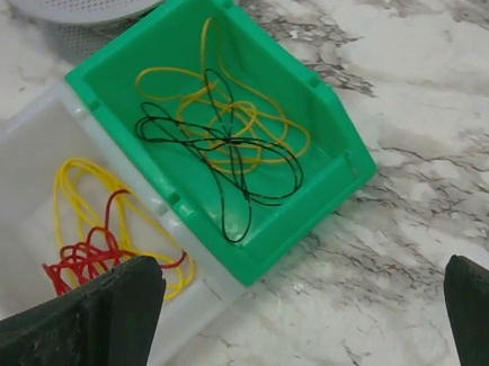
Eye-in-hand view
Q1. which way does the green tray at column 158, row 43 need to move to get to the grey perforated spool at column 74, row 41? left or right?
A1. left

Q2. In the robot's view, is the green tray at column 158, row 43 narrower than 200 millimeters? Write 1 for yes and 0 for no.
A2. 1

